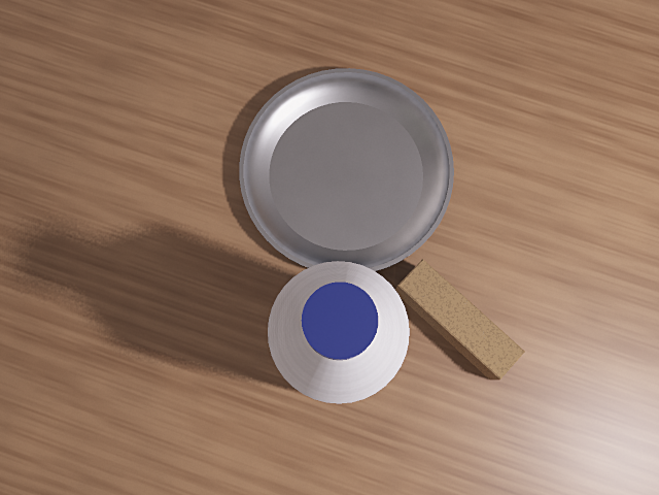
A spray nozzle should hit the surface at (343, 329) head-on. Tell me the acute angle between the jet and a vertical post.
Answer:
0 deg.
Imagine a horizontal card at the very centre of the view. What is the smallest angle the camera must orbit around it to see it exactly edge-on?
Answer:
79 deg.
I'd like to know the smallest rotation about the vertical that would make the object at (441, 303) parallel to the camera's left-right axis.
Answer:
43 deg.
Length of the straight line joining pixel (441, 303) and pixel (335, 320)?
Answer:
16 cm.
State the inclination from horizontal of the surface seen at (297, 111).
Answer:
21 deg.
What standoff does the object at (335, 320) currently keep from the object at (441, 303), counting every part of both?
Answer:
2 cm.
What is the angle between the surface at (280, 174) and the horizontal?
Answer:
0 deg.
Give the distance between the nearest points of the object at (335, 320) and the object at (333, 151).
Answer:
1 cm.
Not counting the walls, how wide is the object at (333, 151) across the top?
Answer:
13 cm.
